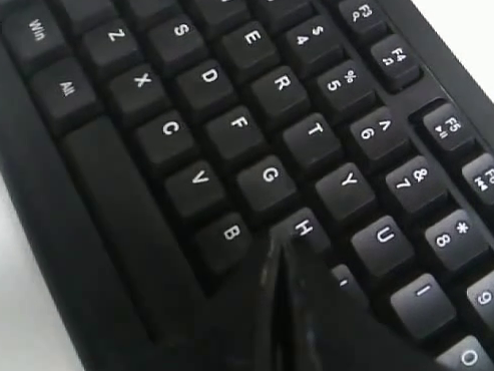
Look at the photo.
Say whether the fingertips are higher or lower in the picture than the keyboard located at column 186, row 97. Lower.
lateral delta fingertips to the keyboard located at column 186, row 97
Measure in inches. 1.1 inches left.
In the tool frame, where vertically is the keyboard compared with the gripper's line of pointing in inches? 1.5 inches up.
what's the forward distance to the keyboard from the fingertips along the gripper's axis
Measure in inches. 1.9 inches.
